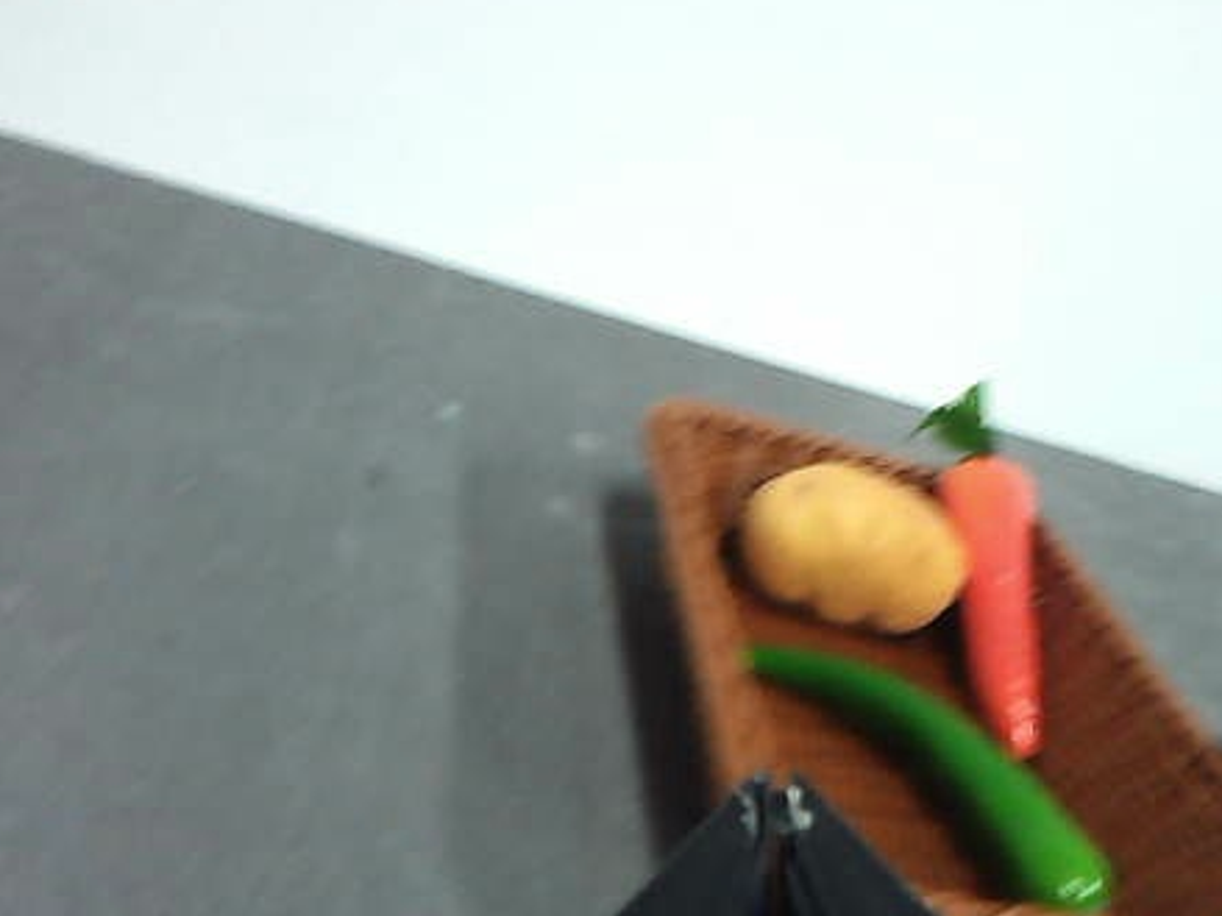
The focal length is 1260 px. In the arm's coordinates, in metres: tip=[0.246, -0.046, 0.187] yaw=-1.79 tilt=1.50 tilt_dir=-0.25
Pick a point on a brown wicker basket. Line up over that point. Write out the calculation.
Brown wicker basket: pixel (1201, 856)
Where the gripper would land: below the image
Gap right in the image ~ 0.196 m
Gap up in the image ~ 0.229 m
Image right, in the arm's axes = (cos(yaw), sin(yaw)) = (cos(-1.79), sin(-1.79)) = (-0.217, -0.976)
Image up, in the arm's axes = (-sin(yaw), cos(yaw)) = (0.976, -0.217)
Move = gap right * image right + gap up * image up = 0.196 * (-0.217, -0.976) + 0.229 * (0.976, -0.217) = (0.181, -0.241) m
Goal = tip + move = (0.246, -0.046) + (0.181, -0.241) = (0.427, -0.287) m
Distance to move = sqrt(0.181**2 + (-0.241)**2) = 0.301 m
Lined up to begin with (within 0.02 m)? 0.301 >= 0.02, so no
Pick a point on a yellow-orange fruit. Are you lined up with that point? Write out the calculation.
Yellow-orange fruit: pixel (853, 544)
Where the gripper would land: below the image
Gap right in the image ~ 0.071 m
Gap up in the image ~ 0.340 m
Image right, in the arm's axes = (cos(yaw), sin(yaw)) = (cos(-1.79), sin(-1.79)) = (-0.217, -0.976)
Image up, in the arm's axes = (-sin(yaw), cos(yaw)) = (0.976, -0.217)
Move = gap right * image right + gap up * image up = 0.071 * (-0.217, -0.976) + 0.340 * (0.976, -0.217) = (0.316, -0.143) m
Goal = tip + move = (0.246, -0.046) + (0.316, -0.143) = (0.562, -0.189) m
Distance to move = sqrt(0.316**2 + (-0.143)**2) = 0.347 m
Lined up (within 0.02 m)? 0.347 >= 0.02, so no
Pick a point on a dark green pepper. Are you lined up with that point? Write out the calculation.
Dark green pepper: pixel (936, 761)
Where the gripper would land: below the image
Gap right in the image ~ 0.110 m
Gap up in the image ~ 0.255 m
Image right, in the arm's axes = (cos(yaw), sin(yaw)) = (cos(-1.79), sin(-1.79)) = (-0.217, -0.976)
Image up, in the arm's axes = (-sin(yaw), cos(yaw)) = (0.976, -0.217)
Move = gap right * image right + gap up * image up = 0.110 * (-0.217, -0.976) + 0.255 * (0.976, -0.217) = (0.225, -0.163) m
Goal = tip + move = (0.246, -0.046) + (0.225, -0.163) = (0.471, -0.209) m
Distance to move = sqrt(0.225**2 + (-0.163)**2) = 0.278 m
Lined up (within 0.02 m)? 0.278 >= 0.02, so no
